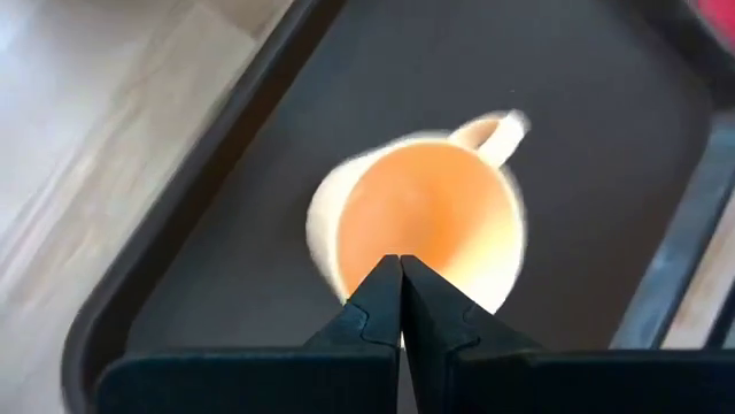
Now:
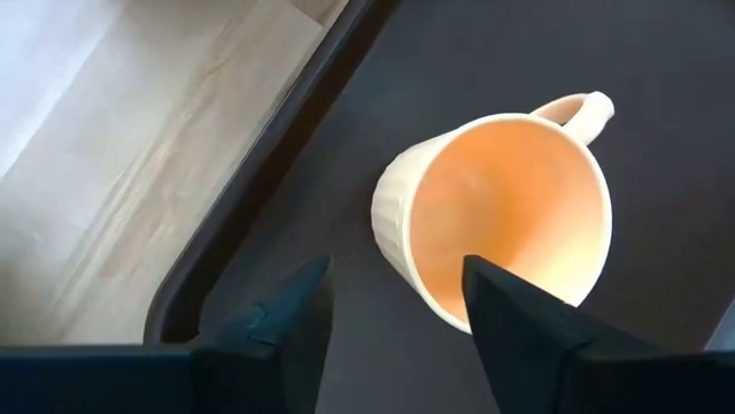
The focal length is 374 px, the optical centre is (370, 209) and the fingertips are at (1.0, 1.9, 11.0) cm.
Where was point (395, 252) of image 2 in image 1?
[326, 268]
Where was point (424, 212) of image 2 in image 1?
[360, 225]
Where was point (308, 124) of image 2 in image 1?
[242, 139]
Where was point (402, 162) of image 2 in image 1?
[331, 182]
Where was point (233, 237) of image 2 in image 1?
[163, 256]
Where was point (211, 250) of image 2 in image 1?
[138, 271]
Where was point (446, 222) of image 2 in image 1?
[382, 234]
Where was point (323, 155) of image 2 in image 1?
[258, 170]
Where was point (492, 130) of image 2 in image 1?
[413, 153]
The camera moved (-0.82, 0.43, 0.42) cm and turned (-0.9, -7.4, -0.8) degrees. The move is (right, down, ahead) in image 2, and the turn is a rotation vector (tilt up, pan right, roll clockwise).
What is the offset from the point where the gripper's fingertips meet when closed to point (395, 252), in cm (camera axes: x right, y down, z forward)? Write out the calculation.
Match in image 1: (326, 268)
Lens distortion: small
Corrected for the turn = (326, 268) rotated by (0.9, 7.4, 0.8) degrees = (374, 261)
Shift in x = 374 - 395 = -21 px
Pixels from centre = 374 - 370 = 4 px
Depth = (focal length × move right - pixels from centre × move ahead) / shift = (374 × (-0.82) - 4 × 0.42) / (-21) = (-306.68 - 1.68) / (-21) = -308.36 / (-21) = 14.7 cm
Right of the camera = (x - centre x) × depth / focal length = (395 - 370) × 14.7 / 374 = 1.0 cm
Down from the camera = (y - centre y) × depth / focal length = (252 - 209) × 14.7 / 374 = 1.7 cm
From the fingertips = (right, down, depth) - fingertips = (1.0, 1.7, 14.7) - (1.0, 1.9, 11.0) = (0.0, -0.2, 3.7) cm
Between the fingers? no
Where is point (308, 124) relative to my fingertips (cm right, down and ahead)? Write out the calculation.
Match in image 1: (242, 139)
Lens distortion: small, but the shift is too small to rely on once the turn is undone
Estimated depth ≈ 20.8 cm
Right of the camera = (x - centre x) × depth / focal length = (308 - 370) × 20.8 / 374 = -3.4 cm
Down from the camera = (y - centre y) × depth / focal length = (124 - 209) × 20.8 / 374 = -4.7 cm
From the fingertips = (right, down, depth) - fingertips = (-3.4, -4.7, 20.8) - (1.0, 1.9, 11.0) = (-4.4, -6.6, 9.8) cm
Between the fingers? no
